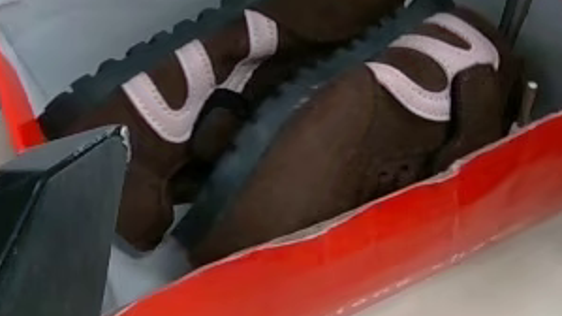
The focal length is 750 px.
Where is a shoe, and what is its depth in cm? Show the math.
Pixel: (416, 96)
Endpoints: (184, 244), (502, 40)
Size in pixels = sqrt((502 - 184)^2 + (244 - 40)^2) = 378 px
Actual size ≈ 14.5 cm
Depth = focal length * actual size / size in pixels = 750 * 14.5 / 378 = 28.8 cm
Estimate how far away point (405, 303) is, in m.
0.293
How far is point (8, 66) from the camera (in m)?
0.290
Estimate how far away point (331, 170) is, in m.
0.255
